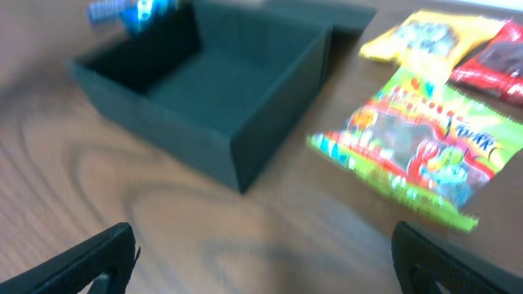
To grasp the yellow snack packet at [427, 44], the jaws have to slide right.
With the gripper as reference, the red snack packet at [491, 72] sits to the right.
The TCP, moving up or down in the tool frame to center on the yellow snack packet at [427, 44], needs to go 50 millimetres up.
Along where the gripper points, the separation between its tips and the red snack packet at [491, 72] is 234 millimetres.
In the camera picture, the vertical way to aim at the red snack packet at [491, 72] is up.
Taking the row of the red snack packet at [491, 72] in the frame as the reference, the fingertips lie below it.
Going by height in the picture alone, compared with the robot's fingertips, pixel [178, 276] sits lower.
